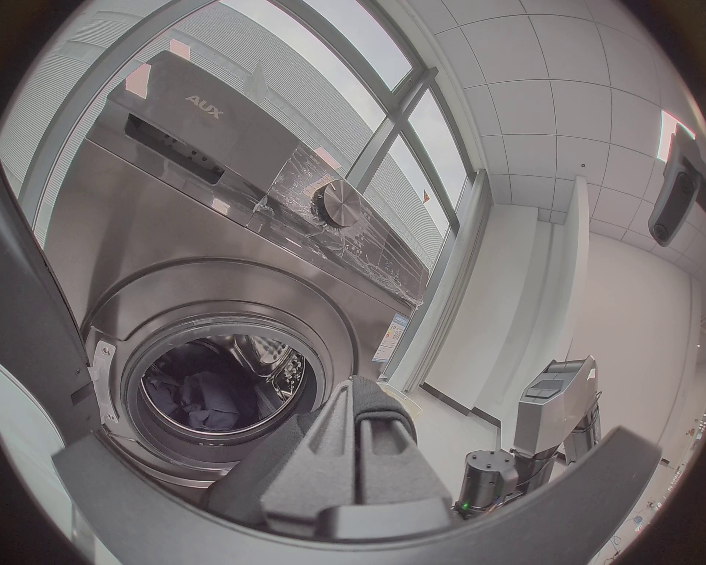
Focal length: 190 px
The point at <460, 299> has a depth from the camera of 218 centimetres.
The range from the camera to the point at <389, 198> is 134 centimetres.
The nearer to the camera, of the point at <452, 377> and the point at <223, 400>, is the point at <223, 400>.
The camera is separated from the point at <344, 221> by 23 centimetres.
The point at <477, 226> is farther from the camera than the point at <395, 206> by 63 centimetres.
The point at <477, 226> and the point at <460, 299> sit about 92 centimetres from each other.
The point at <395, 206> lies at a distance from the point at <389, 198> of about 9 centimetres.
